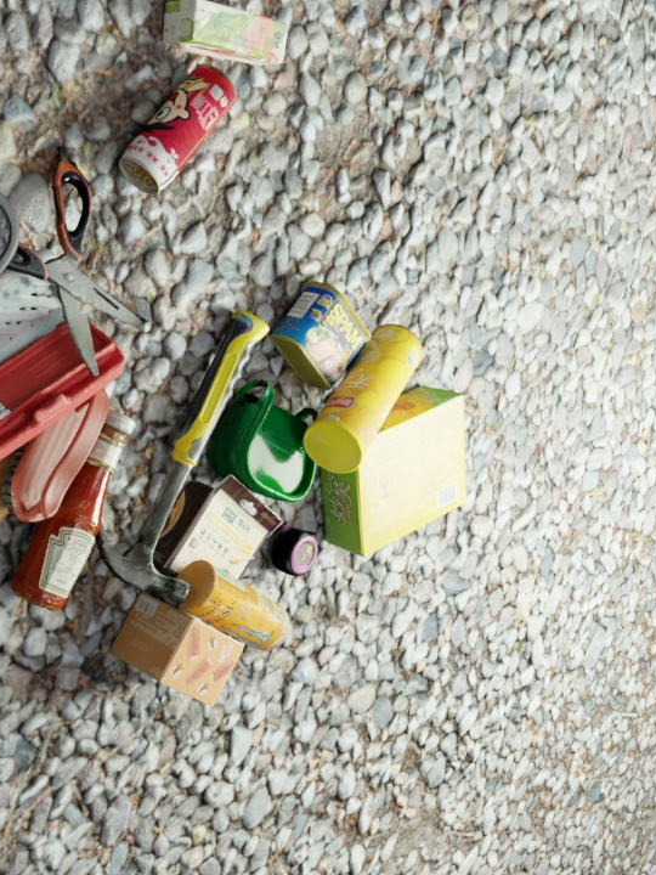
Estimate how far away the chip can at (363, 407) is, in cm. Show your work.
Opposite edges: (404, 326), (320, 467)
Real size parallel to the image plane ≈ 19.2 cm
Apparent size = sqrt((404 - 320)^2 + (467 - 326)^2) = 164 px
Focal length ≈ 1110 px
Depth = focal length * real size / apparent size = 1110 * 19.2 / 164 = 130.0 cm
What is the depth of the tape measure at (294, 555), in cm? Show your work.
Opposite edges: (269, 550), (319, 550)
Real size parallel to the image plane ≈ 6.1 cm
Apparent size = 319 - 269 = 50 px
Depth = focal length * real size / apparent size = 1110 * 6.1 / 50 = 135.4 cm
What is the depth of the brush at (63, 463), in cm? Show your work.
Opposite edges: (100, 390), (22, 521)
Real size parallel to the image plane ≈ 14.6 cm
Apparent size = sqrt((100 - 22)^2 + (521 - 390)^2) = 152 px
Depth = focal length * real size / apparent size = 1110 * 14.6 / 152 = 106.6 cm
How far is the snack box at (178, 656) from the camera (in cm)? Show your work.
Opposite edges: (124, 620), (228, 678)
Real size parallel to the image plane ≈ 13.0 cm
Apparent size = sqrt((228 - 124)^2 + (678 - 620)^2) = 119 px
Depth = focal length * real size / apparent size = 1110 * 13.0 / 119 = 121.3 cm
